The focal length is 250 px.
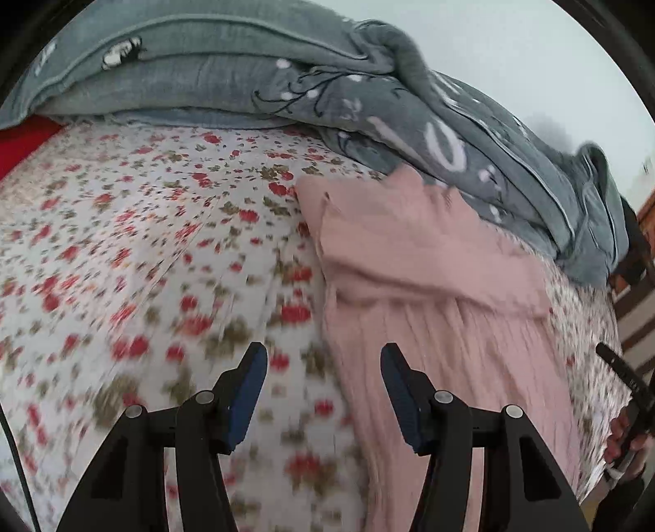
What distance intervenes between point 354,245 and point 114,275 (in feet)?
0.646

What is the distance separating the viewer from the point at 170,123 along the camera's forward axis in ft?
0.988

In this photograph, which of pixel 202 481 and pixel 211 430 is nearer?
pixel 202 481

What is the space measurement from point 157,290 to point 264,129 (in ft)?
1.049

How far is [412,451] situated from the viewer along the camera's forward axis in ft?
0.436

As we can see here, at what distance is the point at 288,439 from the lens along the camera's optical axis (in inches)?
4.87

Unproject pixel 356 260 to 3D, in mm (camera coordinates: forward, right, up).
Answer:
(191, 22, 4)

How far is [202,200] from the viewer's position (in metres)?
0.224

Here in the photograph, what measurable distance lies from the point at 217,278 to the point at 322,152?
0.874 feet

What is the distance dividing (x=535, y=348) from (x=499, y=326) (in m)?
0.081

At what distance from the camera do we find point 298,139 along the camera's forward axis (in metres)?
0.366

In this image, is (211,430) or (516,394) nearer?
(211,430)

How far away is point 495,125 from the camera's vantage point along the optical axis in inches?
14.53

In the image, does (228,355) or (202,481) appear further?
(228,355)

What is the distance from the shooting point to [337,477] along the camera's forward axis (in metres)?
0.114

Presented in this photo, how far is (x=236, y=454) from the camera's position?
0.354ft

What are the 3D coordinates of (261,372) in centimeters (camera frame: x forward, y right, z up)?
(10.0, -2.8, -4.5)
